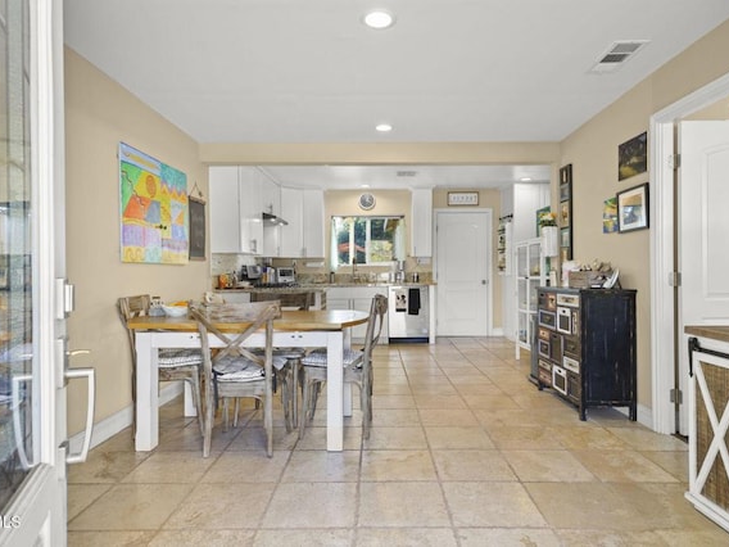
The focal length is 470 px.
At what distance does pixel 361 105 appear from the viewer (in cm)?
370

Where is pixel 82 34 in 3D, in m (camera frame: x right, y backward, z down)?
(-1.53, -2.59, -1.30)

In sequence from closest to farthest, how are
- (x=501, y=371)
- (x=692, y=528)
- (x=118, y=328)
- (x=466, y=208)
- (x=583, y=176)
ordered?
(x=692, y=528)
(x=118, y=328)
(x=583, y=176)
(x=501, y=371)
(x=466, y=208)

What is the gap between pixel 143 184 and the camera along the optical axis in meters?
3.63

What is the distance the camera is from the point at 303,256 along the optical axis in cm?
730

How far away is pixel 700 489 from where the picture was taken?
208 centimetres

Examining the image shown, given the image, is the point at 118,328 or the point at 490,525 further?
the point at 118,328

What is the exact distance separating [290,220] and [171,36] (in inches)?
183

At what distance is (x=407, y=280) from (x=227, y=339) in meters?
4.92

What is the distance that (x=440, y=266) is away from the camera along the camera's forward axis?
762 centimetres

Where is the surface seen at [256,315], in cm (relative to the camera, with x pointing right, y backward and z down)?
(-62, -270, 24)

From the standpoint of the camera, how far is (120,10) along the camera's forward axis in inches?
93.1

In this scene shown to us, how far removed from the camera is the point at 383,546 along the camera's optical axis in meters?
1.86

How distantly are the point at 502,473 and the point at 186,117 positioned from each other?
358 centimetres

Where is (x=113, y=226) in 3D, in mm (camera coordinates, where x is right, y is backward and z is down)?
(-1704, -3243, -319)

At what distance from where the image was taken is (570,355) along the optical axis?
3596 mm

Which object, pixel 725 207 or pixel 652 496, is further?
pixel 725 207

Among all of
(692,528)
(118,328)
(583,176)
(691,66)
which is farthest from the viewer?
(583,176)

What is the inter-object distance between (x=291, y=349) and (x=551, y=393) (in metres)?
2.30

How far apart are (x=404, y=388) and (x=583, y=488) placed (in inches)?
84.2

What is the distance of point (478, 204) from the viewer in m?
7.60

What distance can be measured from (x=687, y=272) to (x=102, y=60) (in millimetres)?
3900
